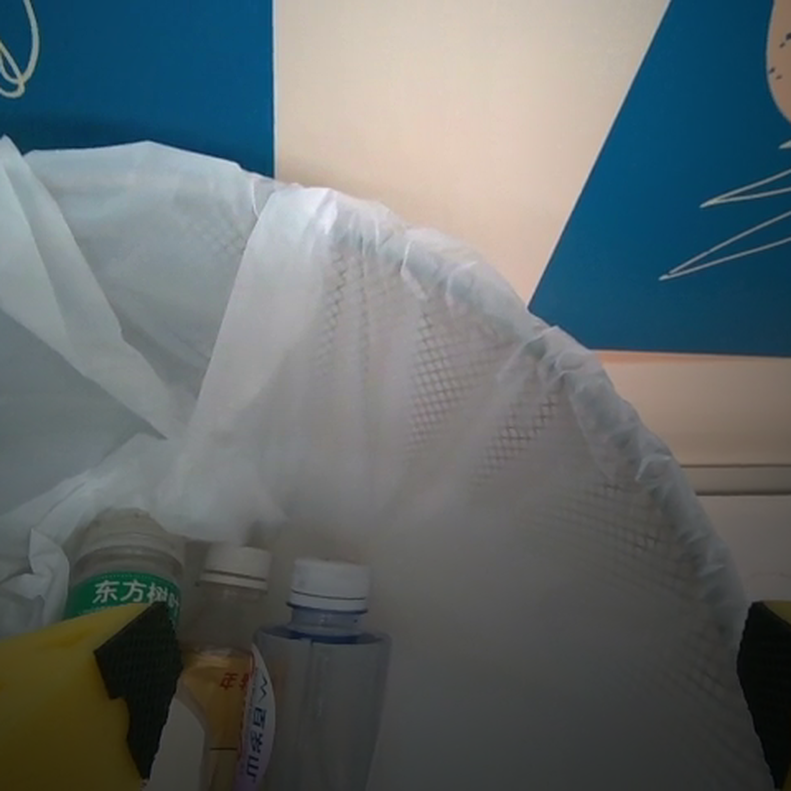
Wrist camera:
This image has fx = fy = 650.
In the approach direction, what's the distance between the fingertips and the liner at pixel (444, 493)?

8.9 cm

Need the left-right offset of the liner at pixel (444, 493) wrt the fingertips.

0.2 cm left

